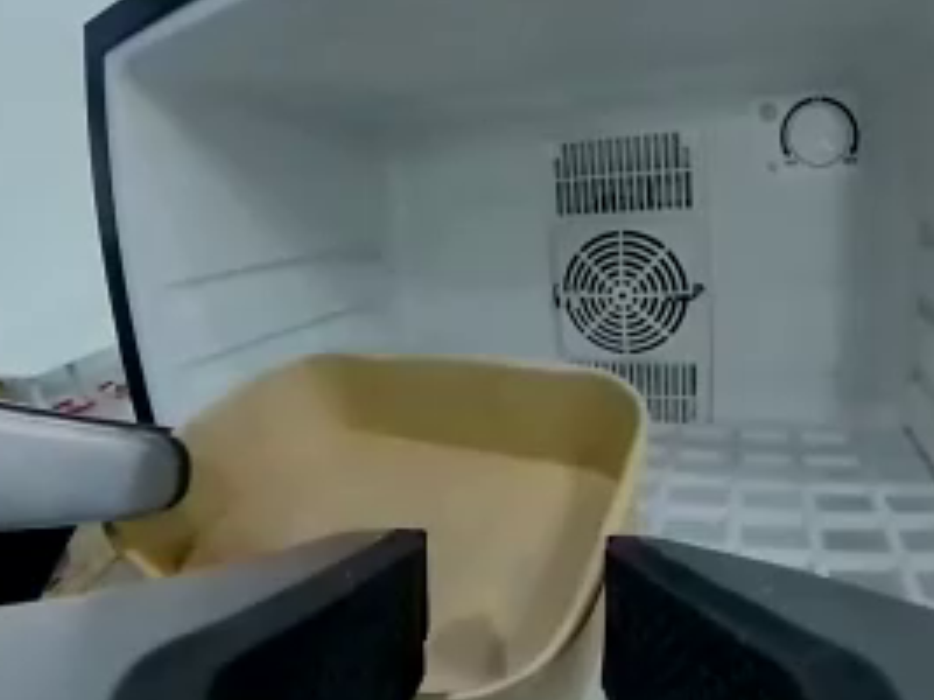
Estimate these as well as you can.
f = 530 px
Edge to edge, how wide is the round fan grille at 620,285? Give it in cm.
8.3
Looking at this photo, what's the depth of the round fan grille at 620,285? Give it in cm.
33.0
